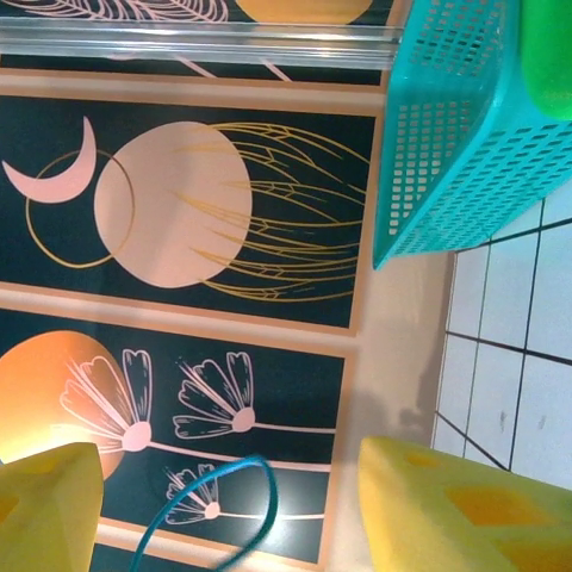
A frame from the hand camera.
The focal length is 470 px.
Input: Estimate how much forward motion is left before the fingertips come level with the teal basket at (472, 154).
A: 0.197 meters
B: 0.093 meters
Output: A
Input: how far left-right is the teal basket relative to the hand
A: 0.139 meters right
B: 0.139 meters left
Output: A
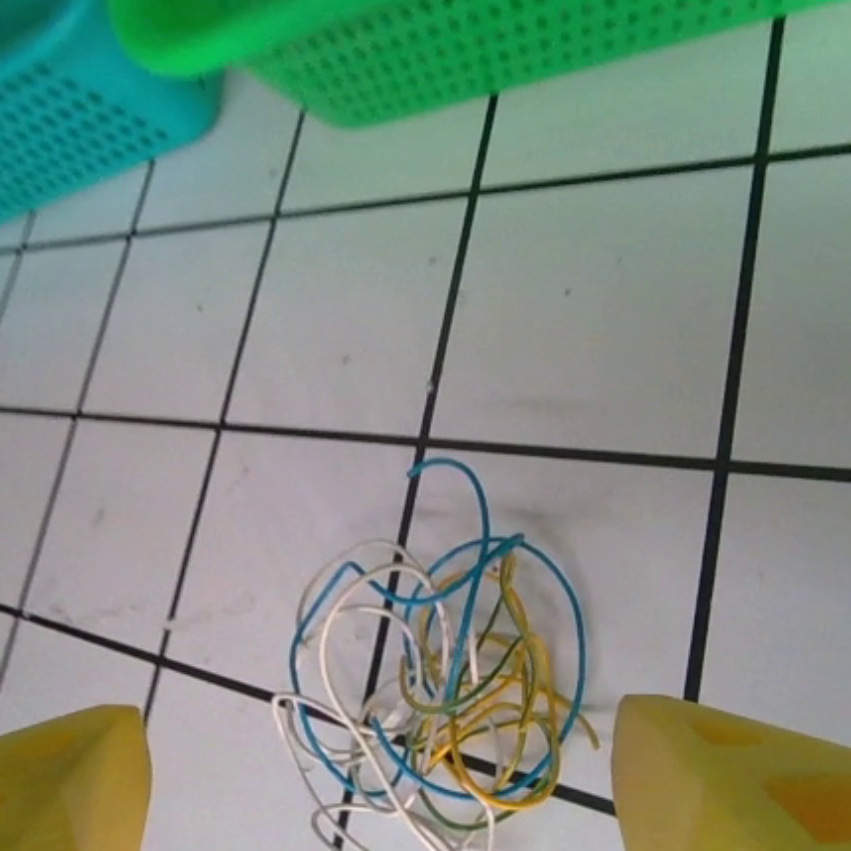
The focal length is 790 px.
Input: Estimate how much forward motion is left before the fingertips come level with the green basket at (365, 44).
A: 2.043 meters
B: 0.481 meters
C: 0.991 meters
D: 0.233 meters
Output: D
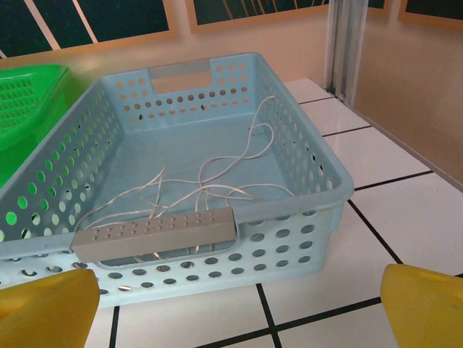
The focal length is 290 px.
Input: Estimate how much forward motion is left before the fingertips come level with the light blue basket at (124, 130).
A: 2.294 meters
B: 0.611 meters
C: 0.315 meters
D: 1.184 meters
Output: C
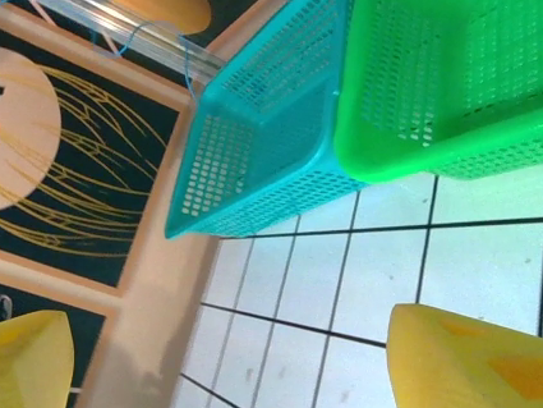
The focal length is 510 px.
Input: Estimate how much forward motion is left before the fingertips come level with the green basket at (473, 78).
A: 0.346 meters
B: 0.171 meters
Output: A
